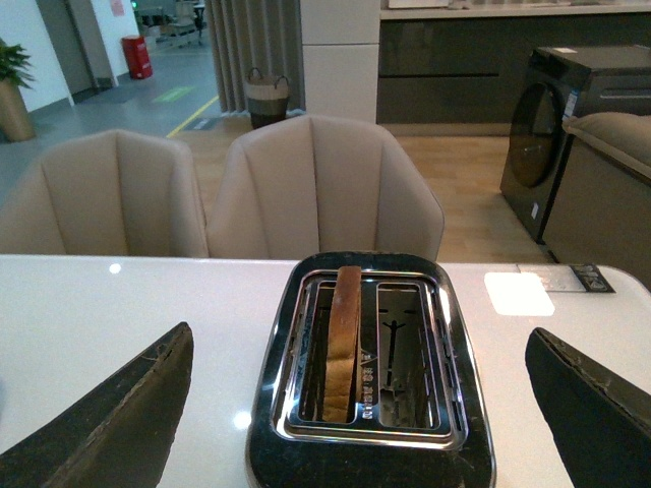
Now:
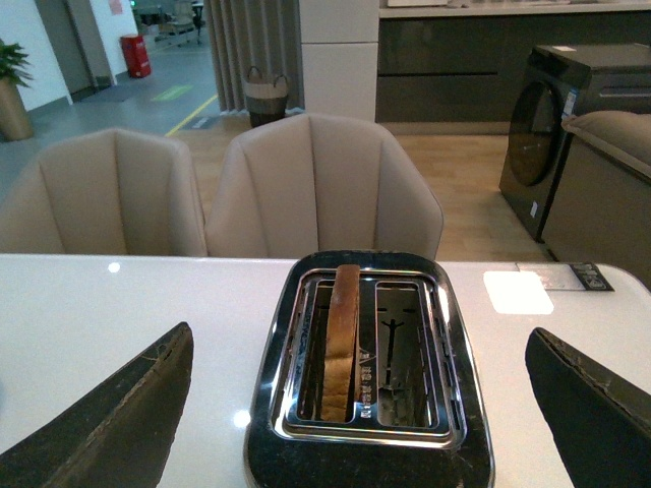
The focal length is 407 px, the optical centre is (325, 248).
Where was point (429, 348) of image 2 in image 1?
[430, 349]
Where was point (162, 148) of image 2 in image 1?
[163, 150]
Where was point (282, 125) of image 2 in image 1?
[283, 126]
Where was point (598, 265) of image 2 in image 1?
[599, 267]
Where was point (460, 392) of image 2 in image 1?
[461, 393]
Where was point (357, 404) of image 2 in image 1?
[359, 405]
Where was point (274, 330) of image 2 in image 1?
[275, 332]
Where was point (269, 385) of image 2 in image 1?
[270, 386]
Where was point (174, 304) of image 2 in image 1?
[175, 305]
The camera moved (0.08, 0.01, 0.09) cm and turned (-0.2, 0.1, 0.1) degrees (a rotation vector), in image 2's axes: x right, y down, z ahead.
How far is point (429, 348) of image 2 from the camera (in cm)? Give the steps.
Match in image 1: (430, 349)
Lens distortion: small
With the camera's turn undone = (430, 349) rotated by (0.2, -0.1, -0.1) degrees = (429, 347)
Disparity in y = 347 - 348 = -1 px, too small to triangulate
Depth ≈ 31.3 cm
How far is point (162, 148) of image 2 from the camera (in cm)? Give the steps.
Match in image 1: (163, 150)
Lens distortion: small
With the camera's turn undone = (163, 150) rotated by (0.2, -0.1, -0.1) degrees = (162, 149)
Disparity in y = 149 - 148 = 1 px, too small to triangulate
Depth ≈ 83.1 cm
